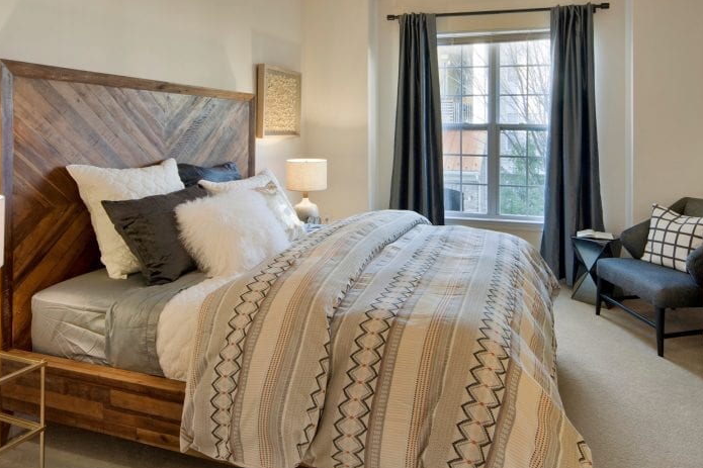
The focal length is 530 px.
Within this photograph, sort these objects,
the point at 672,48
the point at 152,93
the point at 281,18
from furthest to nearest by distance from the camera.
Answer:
the point at 281,18 → the point at 672,48 → the point at 152,93

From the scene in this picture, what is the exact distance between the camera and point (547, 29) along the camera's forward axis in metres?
4.40

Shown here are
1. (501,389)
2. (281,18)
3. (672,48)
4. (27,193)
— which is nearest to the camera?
(501,389)

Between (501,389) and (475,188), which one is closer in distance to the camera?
(501,389)

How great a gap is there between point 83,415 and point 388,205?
3267 mm

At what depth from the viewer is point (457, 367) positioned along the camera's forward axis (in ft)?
4.90

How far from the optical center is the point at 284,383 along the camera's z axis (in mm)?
1674

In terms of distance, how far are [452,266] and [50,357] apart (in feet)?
5.47

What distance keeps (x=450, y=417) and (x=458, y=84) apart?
13.0ft

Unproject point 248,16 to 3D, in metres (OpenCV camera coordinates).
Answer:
(-0.73, -1.60, 4.10)

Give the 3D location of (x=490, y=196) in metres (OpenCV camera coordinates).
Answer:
(1.31, -0.35, 4.83)

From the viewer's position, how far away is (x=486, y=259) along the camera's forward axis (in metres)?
2.34

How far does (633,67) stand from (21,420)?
14.1ft

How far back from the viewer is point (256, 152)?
4.23 m

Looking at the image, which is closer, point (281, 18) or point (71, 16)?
point (71, 16)

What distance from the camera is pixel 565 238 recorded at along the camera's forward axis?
430 centimetres

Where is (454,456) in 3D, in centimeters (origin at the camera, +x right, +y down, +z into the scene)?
(29, 62, 142)

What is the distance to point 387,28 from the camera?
4.89m

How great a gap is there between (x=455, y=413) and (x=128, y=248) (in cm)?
165

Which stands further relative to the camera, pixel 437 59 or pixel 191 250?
pixel 437 59

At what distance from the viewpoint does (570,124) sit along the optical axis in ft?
13.9

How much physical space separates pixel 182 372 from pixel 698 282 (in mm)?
2770

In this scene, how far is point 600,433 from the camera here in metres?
2.16
